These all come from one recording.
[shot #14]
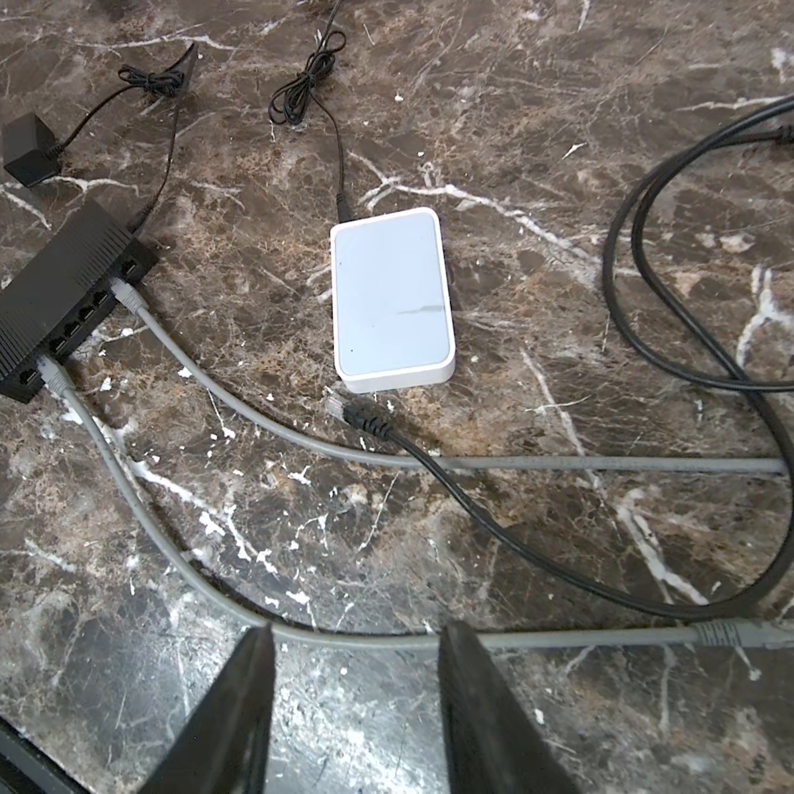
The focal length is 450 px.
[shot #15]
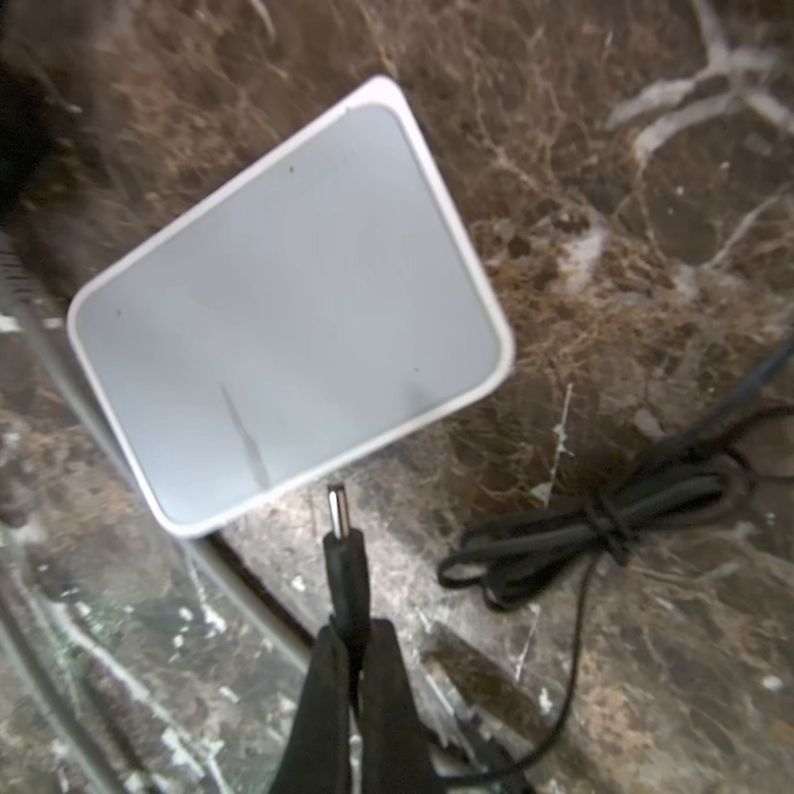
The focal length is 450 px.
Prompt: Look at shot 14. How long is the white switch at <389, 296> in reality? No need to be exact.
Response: About 11 cm.

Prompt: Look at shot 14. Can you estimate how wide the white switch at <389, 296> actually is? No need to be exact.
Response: About 7 cm.

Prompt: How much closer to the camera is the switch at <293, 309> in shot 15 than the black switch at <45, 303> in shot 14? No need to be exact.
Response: 21 cm.

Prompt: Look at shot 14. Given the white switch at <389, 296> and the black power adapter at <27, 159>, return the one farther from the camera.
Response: The black power adapter.

